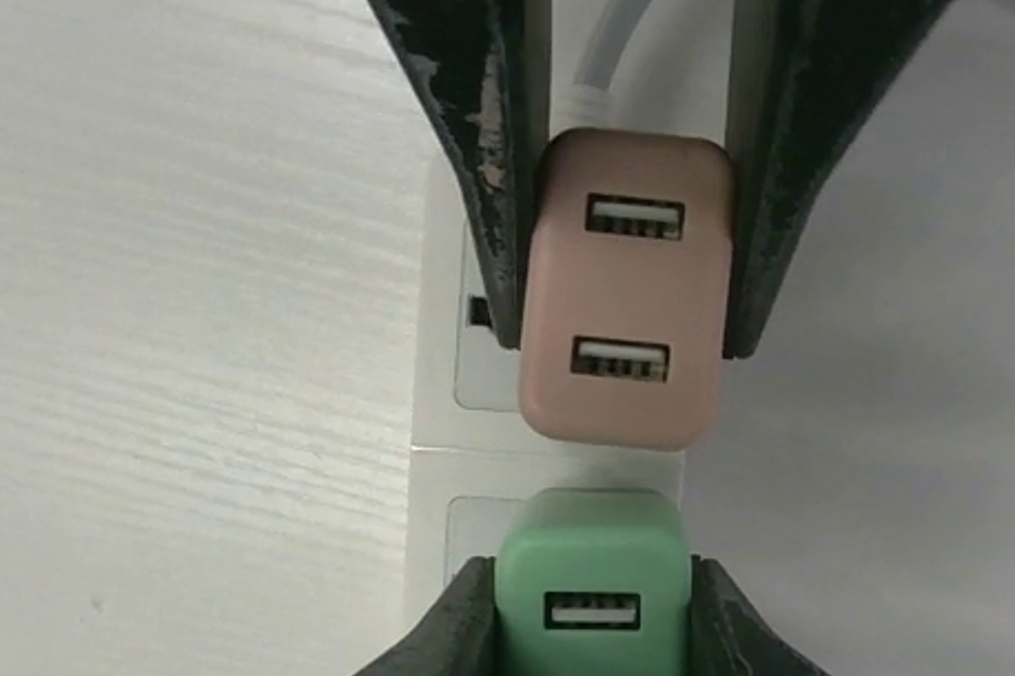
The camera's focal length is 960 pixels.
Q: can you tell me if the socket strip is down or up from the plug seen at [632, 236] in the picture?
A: down
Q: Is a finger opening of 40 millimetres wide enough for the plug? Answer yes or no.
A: yes
